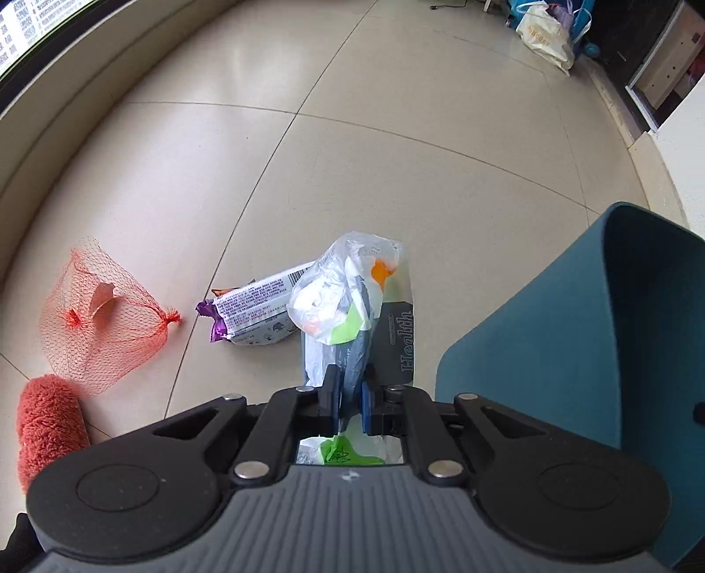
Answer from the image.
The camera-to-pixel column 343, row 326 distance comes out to one hundred thirty-two millimetres.
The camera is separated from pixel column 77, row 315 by three hundred eighteen millimetres.
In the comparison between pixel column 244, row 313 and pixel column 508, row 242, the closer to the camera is pixel column 244, row 313.
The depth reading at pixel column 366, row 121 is five hundred sixteen millimetres.
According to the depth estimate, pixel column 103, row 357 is three hundred thirty-six millimetres from the camera.
